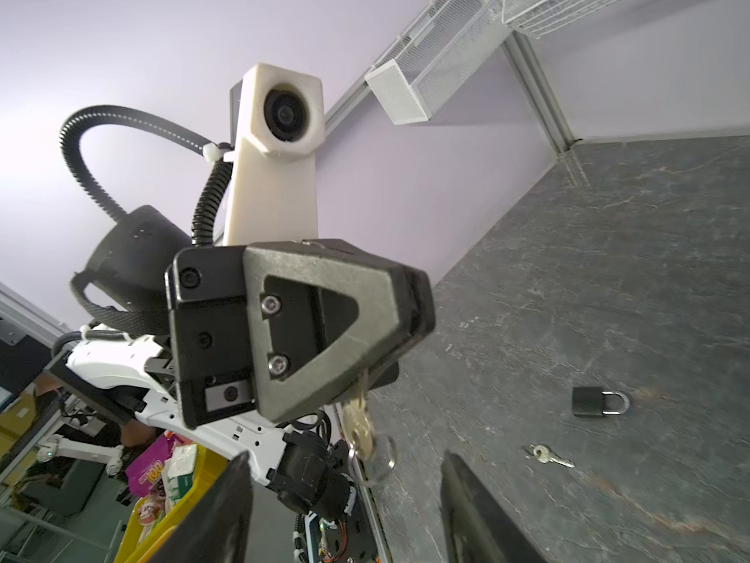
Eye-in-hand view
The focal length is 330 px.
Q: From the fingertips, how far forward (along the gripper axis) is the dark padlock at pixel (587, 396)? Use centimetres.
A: ~21.5cm
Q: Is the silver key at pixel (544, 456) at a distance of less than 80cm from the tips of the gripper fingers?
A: yes
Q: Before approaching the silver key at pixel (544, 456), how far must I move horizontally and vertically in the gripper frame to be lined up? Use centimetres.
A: right 22.7cm and down 24.2cm
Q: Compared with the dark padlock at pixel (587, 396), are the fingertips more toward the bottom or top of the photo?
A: bottom
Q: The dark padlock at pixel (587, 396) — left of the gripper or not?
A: no
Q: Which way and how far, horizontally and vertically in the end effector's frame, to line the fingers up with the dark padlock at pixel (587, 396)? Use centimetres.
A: right 27.6cm and down 18.6cm
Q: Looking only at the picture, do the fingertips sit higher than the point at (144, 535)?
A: yes
